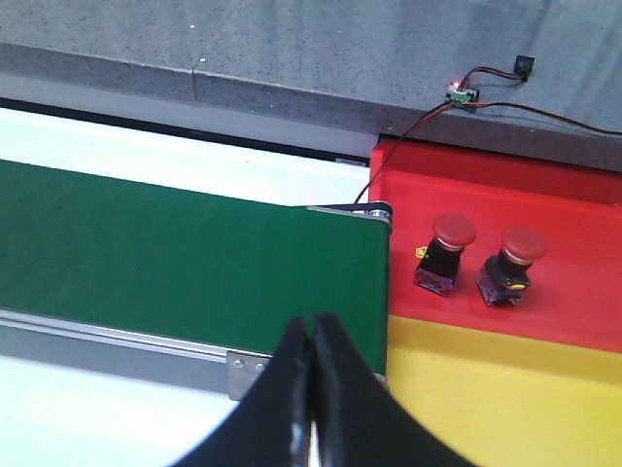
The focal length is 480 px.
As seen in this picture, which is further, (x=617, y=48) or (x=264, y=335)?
(x=617, y=48)

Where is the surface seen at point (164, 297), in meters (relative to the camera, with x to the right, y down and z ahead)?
(-0.106, 0.055, 0.355)

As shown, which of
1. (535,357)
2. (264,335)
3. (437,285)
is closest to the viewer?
(264,335)

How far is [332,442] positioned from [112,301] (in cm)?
31.8

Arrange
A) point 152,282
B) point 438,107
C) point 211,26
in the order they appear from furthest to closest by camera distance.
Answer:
point 211,26 → point 438,107 → point 152,282

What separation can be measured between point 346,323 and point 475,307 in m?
0.17

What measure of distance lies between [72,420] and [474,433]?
11.91 inches

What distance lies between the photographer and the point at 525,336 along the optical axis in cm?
40.0

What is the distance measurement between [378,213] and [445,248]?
0.07 metres

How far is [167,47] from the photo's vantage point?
56.6 centimetres

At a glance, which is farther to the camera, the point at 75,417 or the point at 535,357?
the point at 535,357

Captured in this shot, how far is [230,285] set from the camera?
367 millimetres

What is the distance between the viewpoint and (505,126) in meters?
0.52

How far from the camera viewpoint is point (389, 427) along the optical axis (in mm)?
68

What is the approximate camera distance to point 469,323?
40.5 cm

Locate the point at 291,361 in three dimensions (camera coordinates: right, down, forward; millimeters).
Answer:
(-3, 26, 89)

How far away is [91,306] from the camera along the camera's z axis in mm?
344

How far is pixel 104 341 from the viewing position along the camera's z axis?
1.117 feet

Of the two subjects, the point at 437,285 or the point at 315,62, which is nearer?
the point at 437,285

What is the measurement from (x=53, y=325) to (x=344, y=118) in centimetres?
35.7

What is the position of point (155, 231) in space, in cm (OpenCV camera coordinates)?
(-12.7, 0.7, 39.8)

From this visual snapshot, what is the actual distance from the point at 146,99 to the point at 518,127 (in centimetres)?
42.8

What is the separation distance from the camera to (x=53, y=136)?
1.916ft
